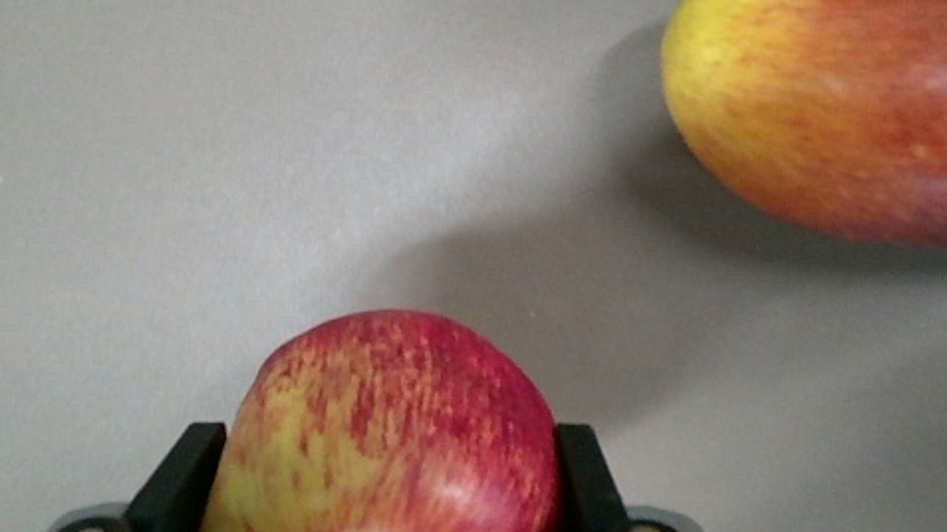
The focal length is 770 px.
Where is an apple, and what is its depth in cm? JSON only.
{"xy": [380, 523], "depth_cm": 11.9}
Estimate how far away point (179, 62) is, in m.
0.230
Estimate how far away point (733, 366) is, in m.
0.215
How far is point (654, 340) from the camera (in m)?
0.217
